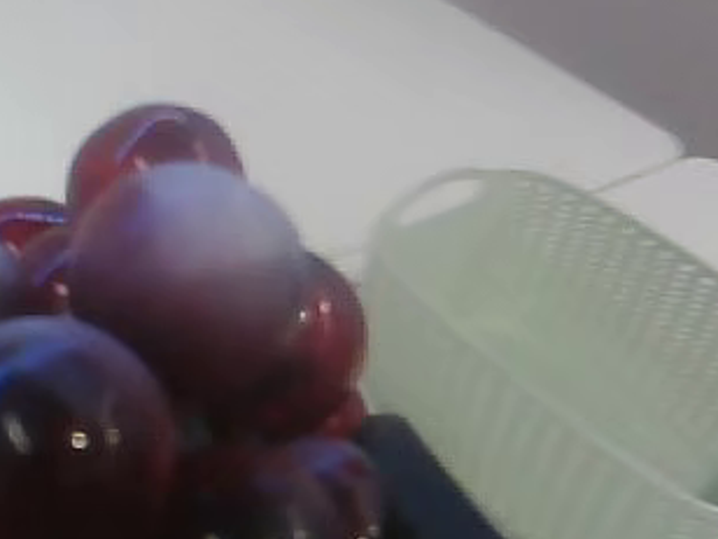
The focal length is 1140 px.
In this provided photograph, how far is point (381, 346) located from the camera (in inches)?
21.03

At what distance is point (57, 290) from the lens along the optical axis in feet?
0.326

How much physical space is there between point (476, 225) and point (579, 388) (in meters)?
0.096

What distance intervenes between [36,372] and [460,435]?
0.444m

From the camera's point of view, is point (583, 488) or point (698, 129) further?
point (698, 129)

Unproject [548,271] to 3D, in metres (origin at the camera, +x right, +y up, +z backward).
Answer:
(0.097, -0.001, -0.613)

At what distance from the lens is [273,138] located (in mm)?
721

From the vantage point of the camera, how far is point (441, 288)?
1.990 ft

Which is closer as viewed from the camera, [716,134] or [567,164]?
[567,164]

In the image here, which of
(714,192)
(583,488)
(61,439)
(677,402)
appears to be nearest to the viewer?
(61,439)

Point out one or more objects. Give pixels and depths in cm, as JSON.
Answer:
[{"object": "basket", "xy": [632, 397], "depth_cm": 59.6}]

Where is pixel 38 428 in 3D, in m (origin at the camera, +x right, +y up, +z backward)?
(-0.022, -0.011, -0.078)

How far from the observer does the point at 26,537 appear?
3.07 inches

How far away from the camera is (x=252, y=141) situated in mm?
712

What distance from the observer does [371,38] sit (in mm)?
859

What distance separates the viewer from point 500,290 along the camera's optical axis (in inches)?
24.47

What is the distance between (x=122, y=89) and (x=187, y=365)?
25.63 inches

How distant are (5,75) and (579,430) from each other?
425 mm
